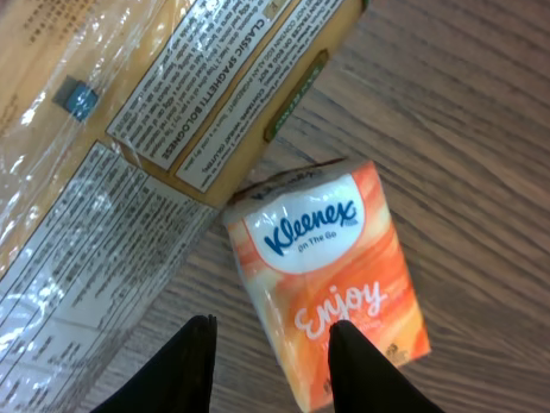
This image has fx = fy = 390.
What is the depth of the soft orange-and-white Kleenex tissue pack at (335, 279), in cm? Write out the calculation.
True span ≈ 5.0 cm
Edges: (254, 306), (404, 258)
Span in pixels = √((404 - 254)² + (306 - 258)²) = 157 px
Distance from the camera = focal length × true span / span in pixels = 390 × 5.0 / 157 = 12.4 cm
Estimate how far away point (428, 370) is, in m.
0.17
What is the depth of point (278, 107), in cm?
11.8
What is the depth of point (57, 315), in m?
0.10
